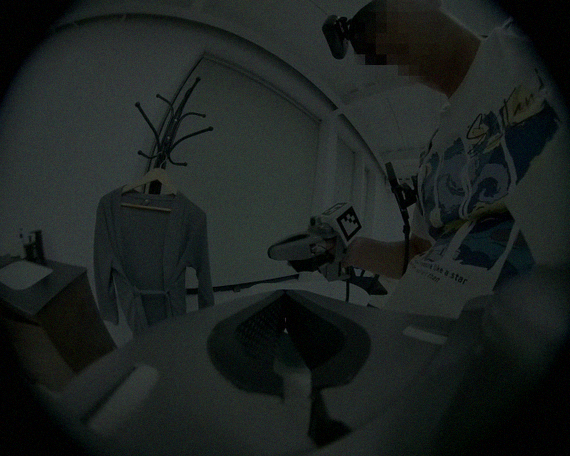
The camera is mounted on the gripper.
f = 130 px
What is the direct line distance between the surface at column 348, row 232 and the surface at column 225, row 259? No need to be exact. 1019 mm
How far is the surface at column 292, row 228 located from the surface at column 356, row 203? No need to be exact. 1320 mm
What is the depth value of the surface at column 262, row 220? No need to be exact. 1166 mm
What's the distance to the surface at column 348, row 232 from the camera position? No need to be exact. 236 mm
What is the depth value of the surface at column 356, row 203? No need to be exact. 2029 mm
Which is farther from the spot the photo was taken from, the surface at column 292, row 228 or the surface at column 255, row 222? The surface at column 292, row 228
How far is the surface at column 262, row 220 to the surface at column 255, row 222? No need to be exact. 69 mm
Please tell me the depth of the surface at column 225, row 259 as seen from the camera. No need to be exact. 1020 mm
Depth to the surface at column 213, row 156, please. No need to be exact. 835 mm
